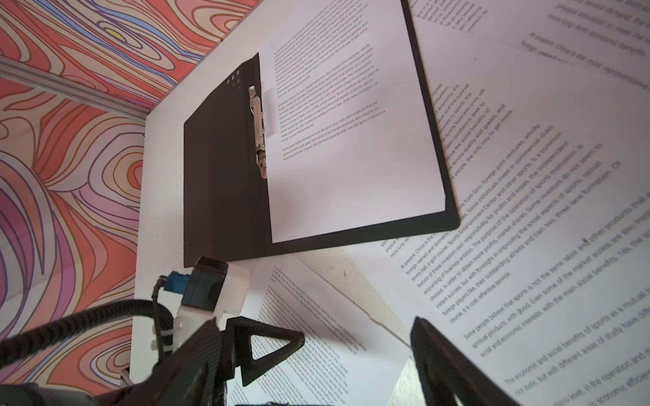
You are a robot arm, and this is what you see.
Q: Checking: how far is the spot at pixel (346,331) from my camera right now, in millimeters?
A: 237 mm.
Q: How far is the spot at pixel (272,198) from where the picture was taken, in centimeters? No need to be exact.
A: 32 cm.
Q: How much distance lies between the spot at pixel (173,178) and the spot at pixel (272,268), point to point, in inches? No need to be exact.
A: 15 in.
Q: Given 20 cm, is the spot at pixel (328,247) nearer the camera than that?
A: No.
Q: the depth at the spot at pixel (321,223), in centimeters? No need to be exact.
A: 27 cm.
